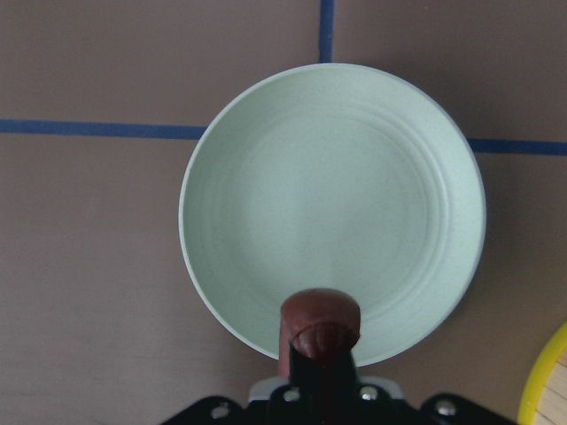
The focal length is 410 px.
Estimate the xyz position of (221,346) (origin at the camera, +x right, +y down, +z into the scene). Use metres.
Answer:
(-0.047, 0.096, 0.290)

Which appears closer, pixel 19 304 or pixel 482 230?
pixel 482 230

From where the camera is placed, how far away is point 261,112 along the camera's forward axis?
277 mm

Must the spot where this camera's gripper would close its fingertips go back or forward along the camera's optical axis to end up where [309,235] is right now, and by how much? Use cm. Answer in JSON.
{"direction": "forward", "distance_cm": 12.6}

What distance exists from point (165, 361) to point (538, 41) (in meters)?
0.352

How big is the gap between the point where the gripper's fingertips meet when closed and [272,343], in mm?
113

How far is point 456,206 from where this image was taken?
0.278m

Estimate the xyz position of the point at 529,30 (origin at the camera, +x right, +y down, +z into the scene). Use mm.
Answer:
(174, -131, 293)

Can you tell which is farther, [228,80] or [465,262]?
[228,80]

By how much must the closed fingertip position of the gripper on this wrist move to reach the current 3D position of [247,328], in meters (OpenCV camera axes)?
(-0.038, 0.018, 0.107)

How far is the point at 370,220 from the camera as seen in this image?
0.288 metres

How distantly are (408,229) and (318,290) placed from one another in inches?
5.32

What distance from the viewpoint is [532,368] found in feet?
0.959

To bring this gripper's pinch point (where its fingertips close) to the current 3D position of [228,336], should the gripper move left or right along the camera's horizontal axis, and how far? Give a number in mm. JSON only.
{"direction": "left", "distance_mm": 54}

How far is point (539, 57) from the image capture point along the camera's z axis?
29.3cm

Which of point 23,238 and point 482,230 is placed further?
point 23,238

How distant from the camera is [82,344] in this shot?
28.9 centimetres

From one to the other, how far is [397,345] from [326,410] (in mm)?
169

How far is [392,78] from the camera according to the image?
0.266 meters

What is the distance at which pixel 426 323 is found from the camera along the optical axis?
10.61 inches

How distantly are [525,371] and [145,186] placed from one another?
0.990 feet

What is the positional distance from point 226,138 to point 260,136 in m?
0.025

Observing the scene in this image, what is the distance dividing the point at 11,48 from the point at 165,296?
0.208m

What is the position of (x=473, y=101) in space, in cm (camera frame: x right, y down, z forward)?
(13.3, -7.9, 29.3)

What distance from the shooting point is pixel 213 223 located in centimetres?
27.8
